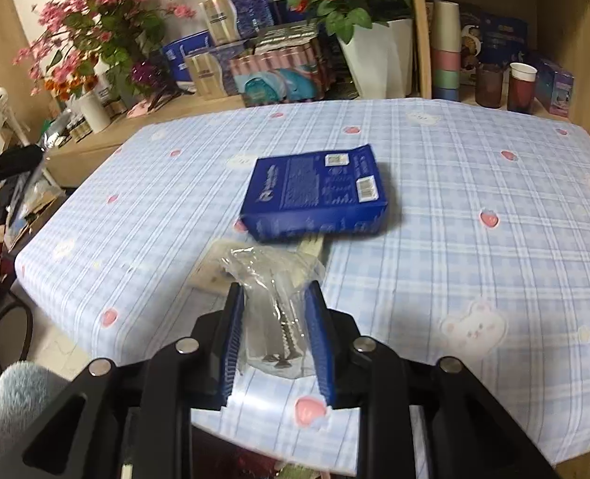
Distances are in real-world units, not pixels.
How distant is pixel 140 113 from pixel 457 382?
1242mm

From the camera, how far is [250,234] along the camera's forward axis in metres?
0.307

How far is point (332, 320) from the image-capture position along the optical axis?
3.81 inches

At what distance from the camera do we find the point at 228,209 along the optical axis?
0.381 m

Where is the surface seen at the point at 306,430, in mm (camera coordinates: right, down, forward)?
(11, 149, 189)

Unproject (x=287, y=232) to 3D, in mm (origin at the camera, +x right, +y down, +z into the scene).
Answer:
(-7, -7, 290)

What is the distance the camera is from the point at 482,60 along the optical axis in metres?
0.525

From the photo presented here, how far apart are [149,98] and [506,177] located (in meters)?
1.219

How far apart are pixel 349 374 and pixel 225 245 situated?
0.280m

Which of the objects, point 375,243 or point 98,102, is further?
point 98,102

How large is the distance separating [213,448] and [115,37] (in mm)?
1269

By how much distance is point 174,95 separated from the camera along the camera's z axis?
3.239ft

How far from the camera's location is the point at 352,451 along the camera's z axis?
17.3 cm

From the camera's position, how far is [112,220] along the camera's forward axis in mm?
430

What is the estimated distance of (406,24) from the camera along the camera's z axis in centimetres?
42.0

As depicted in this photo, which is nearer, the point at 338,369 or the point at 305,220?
the point at 338,369

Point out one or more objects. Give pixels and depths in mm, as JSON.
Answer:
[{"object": "card", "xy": [210, 272], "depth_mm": 312}, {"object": "blue box", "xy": [314, 194], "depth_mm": 303}]

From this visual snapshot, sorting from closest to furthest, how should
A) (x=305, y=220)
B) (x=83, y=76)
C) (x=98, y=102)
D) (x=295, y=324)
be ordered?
1. (x=295, y=324)
2. (x=305, y=220)
3. (x=83, y=76)
4. (x=98, y=102)
